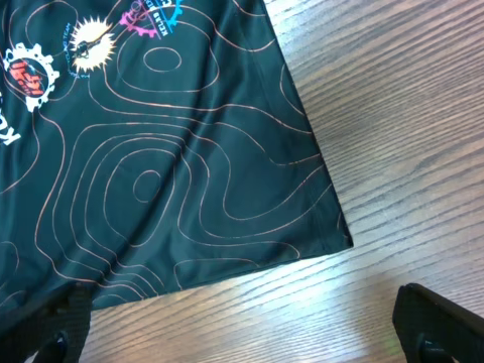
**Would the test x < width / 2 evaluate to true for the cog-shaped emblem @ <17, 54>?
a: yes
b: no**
a: yes

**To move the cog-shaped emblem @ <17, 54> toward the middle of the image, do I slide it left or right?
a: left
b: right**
b: right

